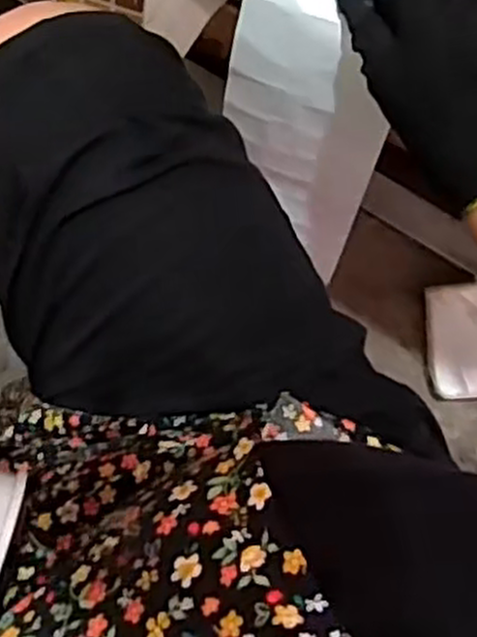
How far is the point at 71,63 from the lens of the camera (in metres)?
0.374

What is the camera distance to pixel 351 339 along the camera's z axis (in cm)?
49.4

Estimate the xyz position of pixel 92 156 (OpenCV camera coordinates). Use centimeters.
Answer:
(-7.6, -8.6, 38.6)

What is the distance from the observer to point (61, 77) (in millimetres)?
374

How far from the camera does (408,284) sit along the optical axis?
2.936 ft

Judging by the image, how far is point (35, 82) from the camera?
37.7 centimetres

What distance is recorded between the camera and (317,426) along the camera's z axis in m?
0.384

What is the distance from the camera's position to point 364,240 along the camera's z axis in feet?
2.942

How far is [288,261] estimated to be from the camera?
46.0 centimetres

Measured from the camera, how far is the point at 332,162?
1.657 ft
